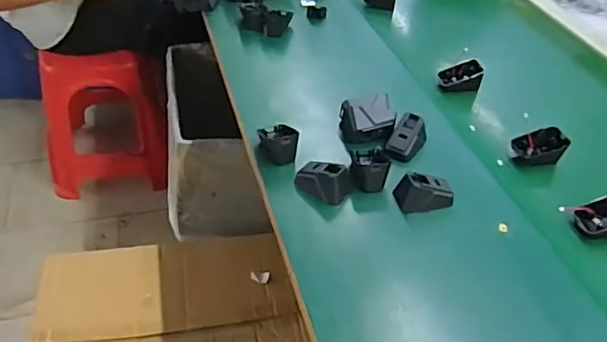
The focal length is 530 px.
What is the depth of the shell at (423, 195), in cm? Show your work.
Endpoints: (392, 192), (453, 192)
Physical size ≈ 7.5 cm
Size in the image = 453 - 392 = 61 px
Distance = focal length · physical size / size in the image = 530 · 7.5 / 61 = 65.2 cm
